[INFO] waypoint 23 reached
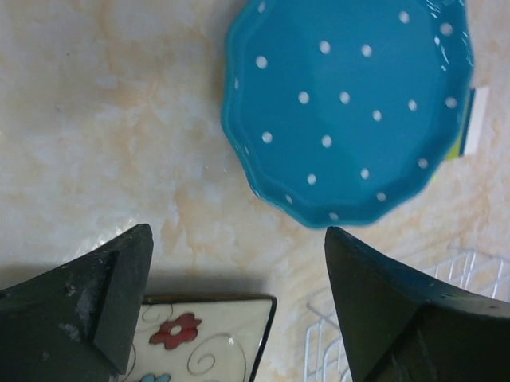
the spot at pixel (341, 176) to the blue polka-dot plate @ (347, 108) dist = 5.0 cm.
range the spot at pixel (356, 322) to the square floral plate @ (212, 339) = 19.4 cm.
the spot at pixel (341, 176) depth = 26.3 cm.
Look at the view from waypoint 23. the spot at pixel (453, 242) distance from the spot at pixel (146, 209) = 40.7 cm.
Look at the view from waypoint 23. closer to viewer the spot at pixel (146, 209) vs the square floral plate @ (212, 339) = The spot at pixel (146, 209).
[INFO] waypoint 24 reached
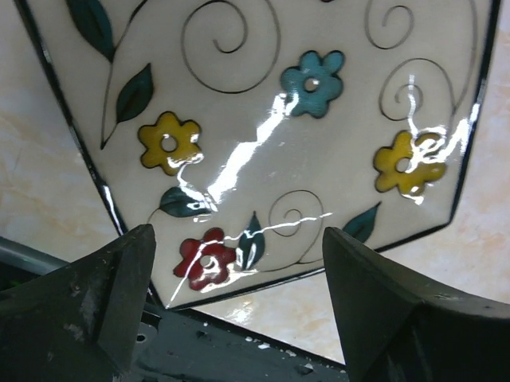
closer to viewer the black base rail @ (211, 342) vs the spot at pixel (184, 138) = The spot at pixel (184, 138).
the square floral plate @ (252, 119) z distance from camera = 18.2 cm.
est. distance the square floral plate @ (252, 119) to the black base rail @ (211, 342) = 18.9 cm.
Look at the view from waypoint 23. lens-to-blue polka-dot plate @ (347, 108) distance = 25.1 cm.
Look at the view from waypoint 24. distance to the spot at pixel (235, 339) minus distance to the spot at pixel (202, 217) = 7.9 cm.
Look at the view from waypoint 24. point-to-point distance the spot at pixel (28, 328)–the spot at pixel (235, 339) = 24.5 cm.
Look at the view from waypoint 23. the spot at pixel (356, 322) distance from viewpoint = 11.1 cm.
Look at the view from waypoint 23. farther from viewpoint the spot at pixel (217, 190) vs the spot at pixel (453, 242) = The spot at pixel (453, 242).
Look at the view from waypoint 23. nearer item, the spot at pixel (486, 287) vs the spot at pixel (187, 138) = The spot at pixel (187, 138).
